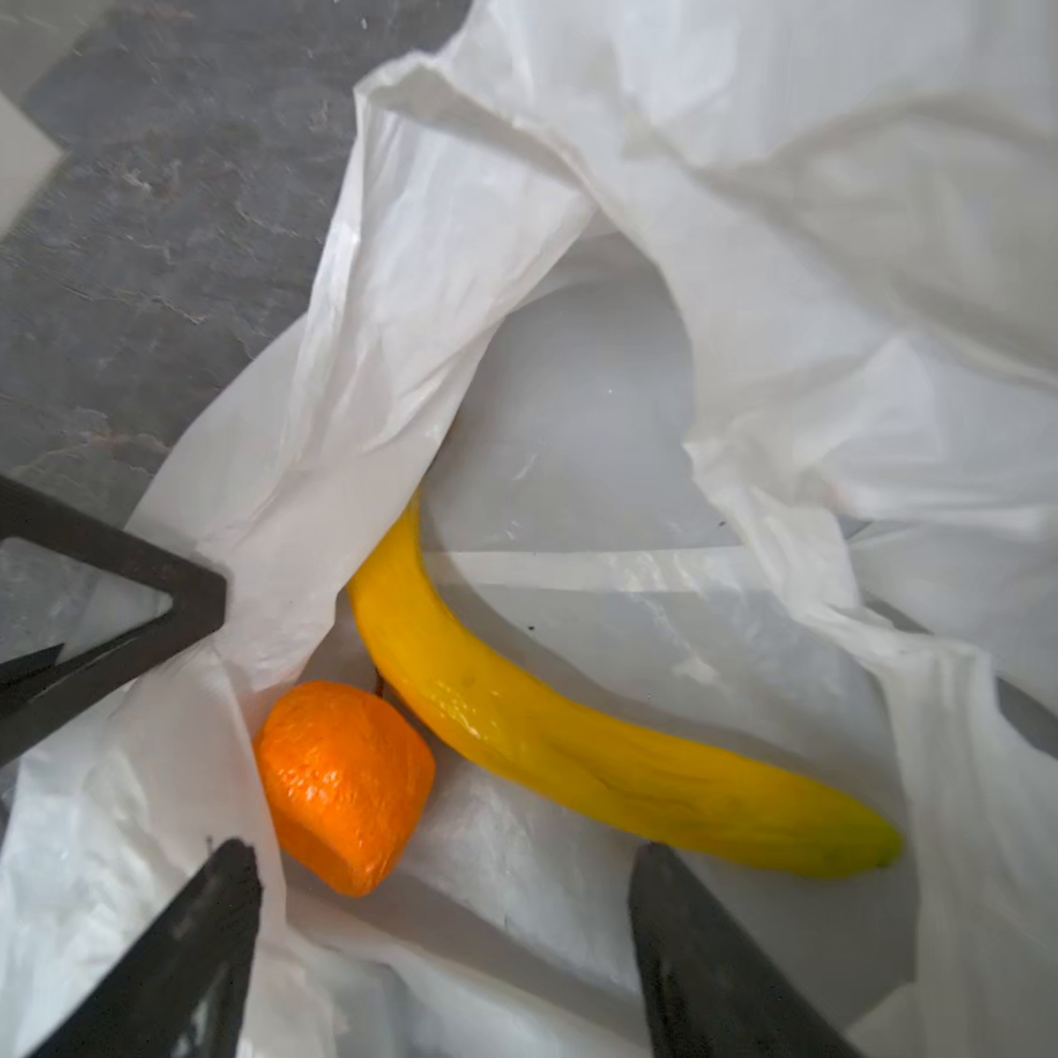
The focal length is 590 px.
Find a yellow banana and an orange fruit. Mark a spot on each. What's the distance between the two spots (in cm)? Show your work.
Yellow banana: pixel (599, 742), depth ≈ 16.4 cm
Orange fruit: pixel (344, 782), depth ≈ 16.1 cm
Difference across the image ≈ 7.1 cm
Depth difference = 16.4 - 16.1 = 0.3 cm
Straight-line distance = √(difference across the image² + depth difference²) = √(7.1² + 0.3²) = 7.1 cm
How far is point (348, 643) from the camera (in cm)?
21.0
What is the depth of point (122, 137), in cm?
33.7
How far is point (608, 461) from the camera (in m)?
0.215
